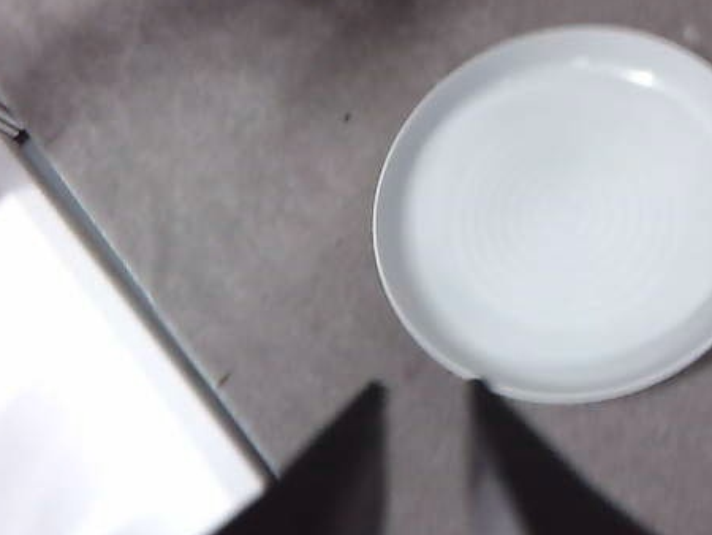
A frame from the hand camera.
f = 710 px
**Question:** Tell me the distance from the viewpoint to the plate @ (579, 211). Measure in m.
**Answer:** 0.336

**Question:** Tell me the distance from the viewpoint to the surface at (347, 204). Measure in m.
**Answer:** 0.392

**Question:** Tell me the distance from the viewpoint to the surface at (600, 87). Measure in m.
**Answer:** 0.350

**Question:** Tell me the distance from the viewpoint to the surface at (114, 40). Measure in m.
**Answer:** 0.506

